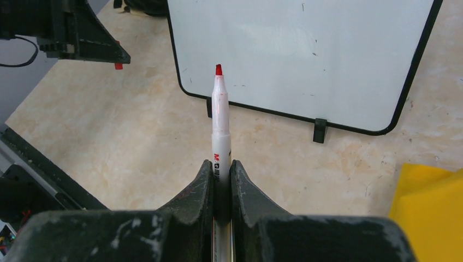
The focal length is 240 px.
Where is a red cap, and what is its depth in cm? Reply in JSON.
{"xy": [118, 65], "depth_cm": 35.1}
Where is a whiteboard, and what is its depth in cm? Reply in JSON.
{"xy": [314, 57], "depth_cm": 25.1}
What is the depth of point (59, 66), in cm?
58.9
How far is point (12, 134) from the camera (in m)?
0.55
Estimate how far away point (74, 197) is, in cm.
39.6
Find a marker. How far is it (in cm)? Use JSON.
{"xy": [220, 119], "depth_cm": 11.4}
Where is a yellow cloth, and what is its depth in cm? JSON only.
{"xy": [426, 209], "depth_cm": 18.7}
